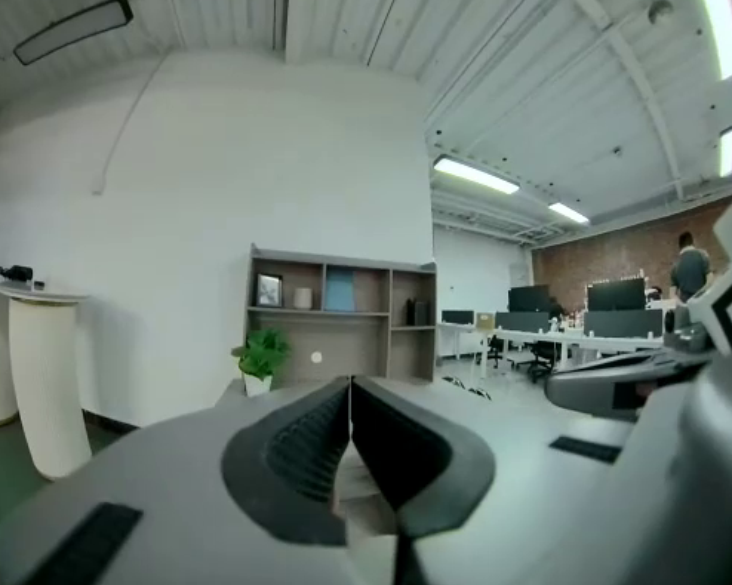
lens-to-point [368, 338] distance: 111 centimeters
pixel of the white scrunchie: not in this picture
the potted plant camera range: 74 centimeters
